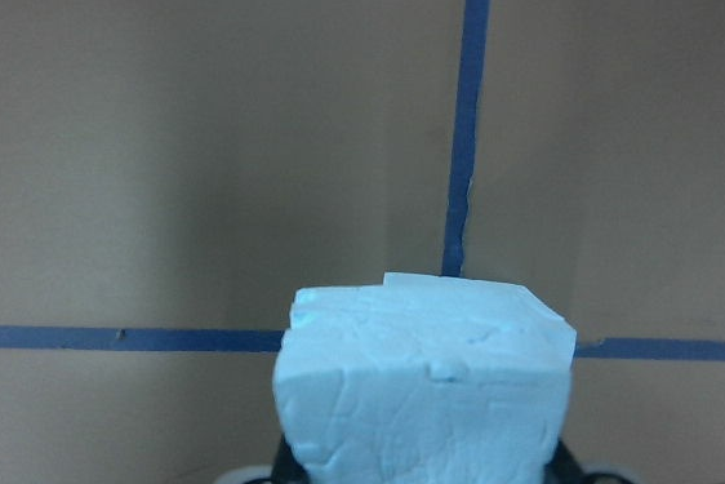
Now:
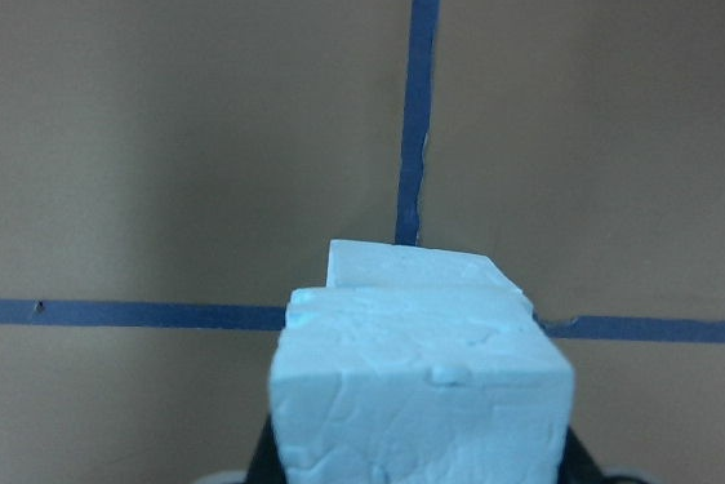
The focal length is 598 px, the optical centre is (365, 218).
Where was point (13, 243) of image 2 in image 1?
[103, 277]
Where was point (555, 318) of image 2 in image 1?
[584, 339]
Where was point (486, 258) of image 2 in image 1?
[524, 288]
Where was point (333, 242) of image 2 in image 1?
[386, 274]
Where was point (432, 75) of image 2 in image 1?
[476, 127]
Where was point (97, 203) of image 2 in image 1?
[179, 241]
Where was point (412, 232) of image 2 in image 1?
[456, 265]
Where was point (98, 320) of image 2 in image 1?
[177, 345]
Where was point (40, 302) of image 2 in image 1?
[123, 330]
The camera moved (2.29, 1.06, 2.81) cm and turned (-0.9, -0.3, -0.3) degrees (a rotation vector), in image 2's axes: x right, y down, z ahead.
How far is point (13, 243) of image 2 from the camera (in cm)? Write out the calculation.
Match in image 1: (103, 277)
Lens distortion: small
Corrected for the turn = (103, 277) rotated by (0.9, 0.3, 0.3) degrees = (107, 266)
Shift in x = 107 - 13 = 94 px
Pixels from centre = 107 - 365 = -258 px
Depth = (focal length * move right - pixels from centre * move ahead) / shift = (598 * 2.29 - (-258) * 2.81) / 94 = (1369.42 - (-724.98)) / 94 = 2094.4 / 94 = 22.3 cm
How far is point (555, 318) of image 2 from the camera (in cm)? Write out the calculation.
Match in image 1: (584, 339)
Lens distortion: small
Corrected for the turn = (584, 339) rotated by (0.9, 0.3, 0.3) degrees = (586, 331)
Shift in x = 586 - 555 = 31 px
Pixels from centre = 586 - 365 = 221 px
Depth = (focal length * move right - pixels from centre * move ahead) / shift = (598 * 2.29 - 221 * 2.81) / 31 = (1369.42 - 621.01) / 31 = 748.41 / 31 = 24.1 cm
